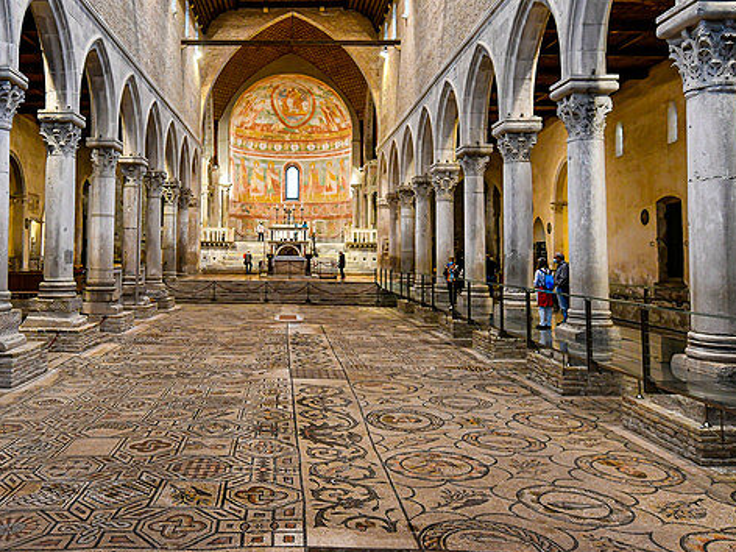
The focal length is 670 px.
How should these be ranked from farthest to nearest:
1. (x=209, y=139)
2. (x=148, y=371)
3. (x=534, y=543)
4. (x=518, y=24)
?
(x=209, y=139) → (x=518, y=24) → (x=148, y=371) → (x=534, y=543)

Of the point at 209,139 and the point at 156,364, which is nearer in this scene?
the point at 156,364

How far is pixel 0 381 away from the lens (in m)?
8.16

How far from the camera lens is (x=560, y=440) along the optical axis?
22.3 ft

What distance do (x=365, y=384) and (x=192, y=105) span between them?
2243 centimetres

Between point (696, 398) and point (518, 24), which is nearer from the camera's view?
point (696, 398)

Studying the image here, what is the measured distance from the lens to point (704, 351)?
23.5 ft

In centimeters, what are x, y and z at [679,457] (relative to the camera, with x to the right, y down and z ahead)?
(256, 149, 639)

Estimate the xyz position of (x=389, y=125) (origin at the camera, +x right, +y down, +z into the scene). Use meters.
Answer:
(0.70, -6.68, 29.20)

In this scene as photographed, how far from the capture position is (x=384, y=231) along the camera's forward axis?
30064mm

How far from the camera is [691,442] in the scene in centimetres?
629

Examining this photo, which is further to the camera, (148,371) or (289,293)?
(289,293)

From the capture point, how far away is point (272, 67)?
39168 mm

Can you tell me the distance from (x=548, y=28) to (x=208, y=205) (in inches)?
994

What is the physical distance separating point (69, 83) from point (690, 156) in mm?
9882

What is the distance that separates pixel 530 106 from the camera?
12.4 m

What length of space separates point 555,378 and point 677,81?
12.7 metres

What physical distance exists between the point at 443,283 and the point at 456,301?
3520mm

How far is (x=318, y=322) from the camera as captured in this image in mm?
16660

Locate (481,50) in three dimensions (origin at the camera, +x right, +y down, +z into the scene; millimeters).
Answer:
(2341, -4976, 14732)

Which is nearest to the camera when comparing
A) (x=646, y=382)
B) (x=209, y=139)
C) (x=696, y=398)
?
(x=696, y=398)

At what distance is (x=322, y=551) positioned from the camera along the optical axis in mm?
4050

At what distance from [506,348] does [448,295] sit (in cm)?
533
